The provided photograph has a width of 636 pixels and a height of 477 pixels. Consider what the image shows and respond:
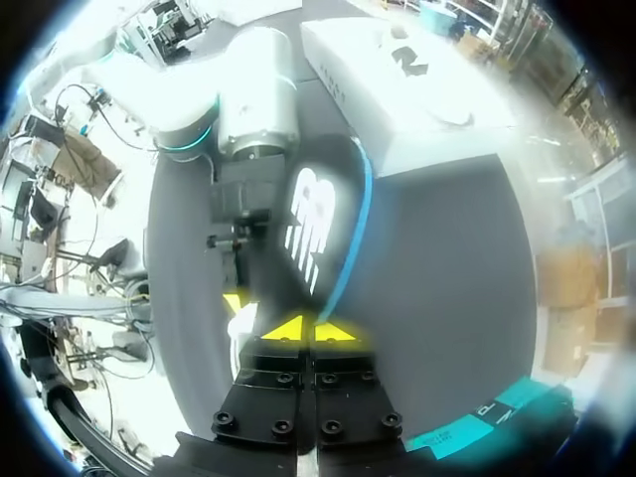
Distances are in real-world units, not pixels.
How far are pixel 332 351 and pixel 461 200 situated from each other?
12.21 inches

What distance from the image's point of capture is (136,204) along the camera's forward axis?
1242 mm

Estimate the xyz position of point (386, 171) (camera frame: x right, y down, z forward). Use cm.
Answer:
(10.3, -9.4, 26.5)

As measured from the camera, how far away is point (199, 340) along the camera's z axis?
0.853 ft

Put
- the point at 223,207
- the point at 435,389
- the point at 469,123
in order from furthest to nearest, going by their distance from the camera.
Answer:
the point at 469,123
the point at 435,389
the point at 223,207

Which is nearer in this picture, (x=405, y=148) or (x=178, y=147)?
(x=405, y=148)

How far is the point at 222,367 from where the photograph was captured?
0.249 m

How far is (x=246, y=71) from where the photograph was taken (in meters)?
0.174

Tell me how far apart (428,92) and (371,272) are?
32.8 centimetres

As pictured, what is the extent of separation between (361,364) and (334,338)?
0.066 ft

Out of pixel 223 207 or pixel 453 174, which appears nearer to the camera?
pixel 223 207

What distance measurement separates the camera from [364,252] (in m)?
0.263

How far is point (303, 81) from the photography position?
0.336 metres

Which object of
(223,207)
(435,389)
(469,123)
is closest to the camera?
(223,207)

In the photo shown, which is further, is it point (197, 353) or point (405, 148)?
point (197, 353)

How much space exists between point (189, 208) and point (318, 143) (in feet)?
0.766

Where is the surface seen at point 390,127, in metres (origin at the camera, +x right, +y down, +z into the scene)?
(0.083, -0.118, 0.188)

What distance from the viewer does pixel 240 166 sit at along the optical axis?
19.3cm

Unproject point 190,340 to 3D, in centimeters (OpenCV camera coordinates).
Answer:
(-18.9, 15.7, 26.1)

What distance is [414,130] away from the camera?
0.597ft

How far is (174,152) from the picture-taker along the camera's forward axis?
0.254 meters

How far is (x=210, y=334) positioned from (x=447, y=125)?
16.59 inches

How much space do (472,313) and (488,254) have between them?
95mm
